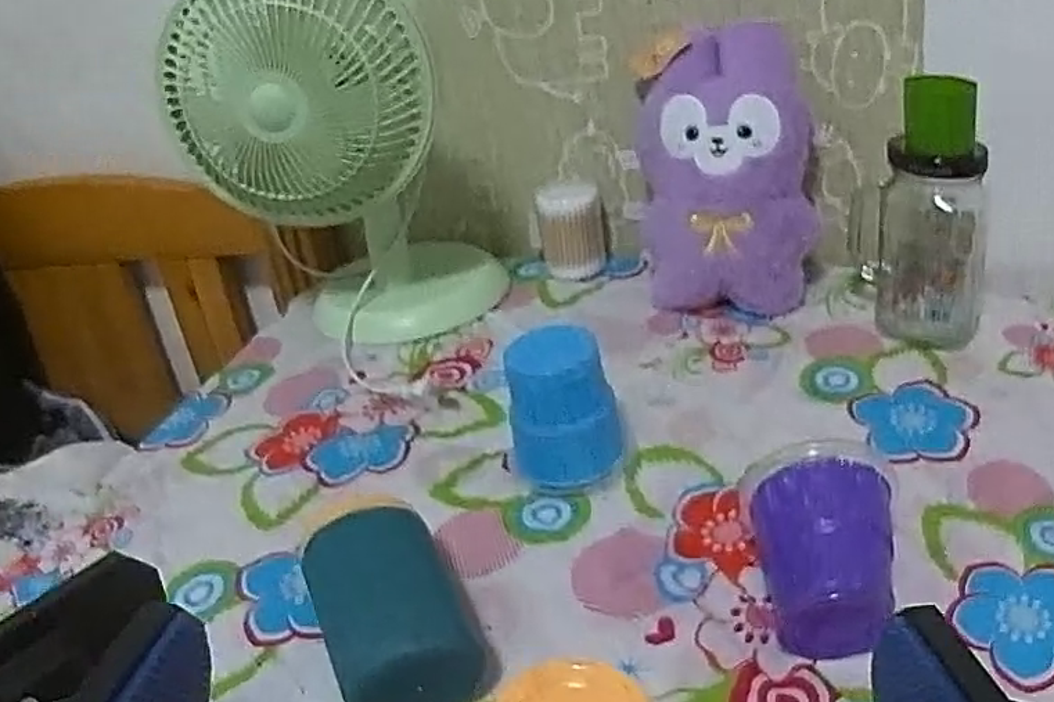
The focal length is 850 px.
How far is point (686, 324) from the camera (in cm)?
64.4
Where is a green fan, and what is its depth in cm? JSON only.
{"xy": [295, 63], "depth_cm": 53.3}
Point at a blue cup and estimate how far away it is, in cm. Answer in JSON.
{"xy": [564, 418], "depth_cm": 46.2}
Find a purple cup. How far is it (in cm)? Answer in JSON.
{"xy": [819, 506], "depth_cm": 35.5}
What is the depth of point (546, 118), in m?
0.73
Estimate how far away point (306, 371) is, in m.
0.66
